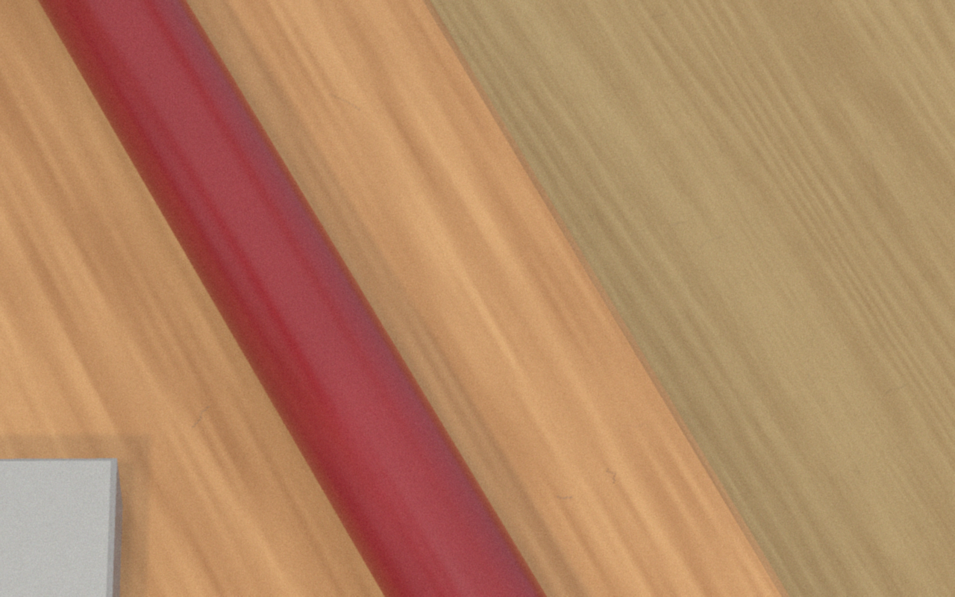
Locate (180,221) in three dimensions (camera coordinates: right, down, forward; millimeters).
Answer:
(-55, -14, 693)

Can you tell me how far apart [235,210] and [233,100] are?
0.084ft

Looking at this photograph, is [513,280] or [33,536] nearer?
[33,536]

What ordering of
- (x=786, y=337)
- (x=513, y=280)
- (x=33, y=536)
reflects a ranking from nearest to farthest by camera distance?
1. (x=33, y=536)
2. (x=513, y=280)
3. (x=786, y=337)

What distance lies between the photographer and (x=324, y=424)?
66.7 cm

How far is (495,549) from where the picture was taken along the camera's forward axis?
0.654 meters

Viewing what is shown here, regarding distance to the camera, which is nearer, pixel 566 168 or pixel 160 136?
pixel 160 136

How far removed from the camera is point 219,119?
0.696 m

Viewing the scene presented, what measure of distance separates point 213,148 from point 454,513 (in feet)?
0.285

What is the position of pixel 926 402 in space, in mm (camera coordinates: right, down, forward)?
(195, 45, 1637)

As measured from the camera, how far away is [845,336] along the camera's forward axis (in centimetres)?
165.3

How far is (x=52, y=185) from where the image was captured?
2.354 feet

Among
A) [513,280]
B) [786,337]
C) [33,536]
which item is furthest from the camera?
[786,337]

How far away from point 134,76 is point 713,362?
96.0 centimetres

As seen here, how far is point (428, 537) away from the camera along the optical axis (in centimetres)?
65.3

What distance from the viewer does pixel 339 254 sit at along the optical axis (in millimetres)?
689

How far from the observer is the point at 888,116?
171.3 centimetres

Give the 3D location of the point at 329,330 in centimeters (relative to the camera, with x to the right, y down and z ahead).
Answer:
(-2.6, 0.6, 67.3)

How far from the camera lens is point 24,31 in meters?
0.735

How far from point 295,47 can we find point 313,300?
0.077m

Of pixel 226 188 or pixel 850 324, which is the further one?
pixel 850 324

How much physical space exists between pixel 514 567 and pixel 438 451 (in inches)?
1.03

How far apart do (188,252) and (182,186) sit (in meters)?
0.012
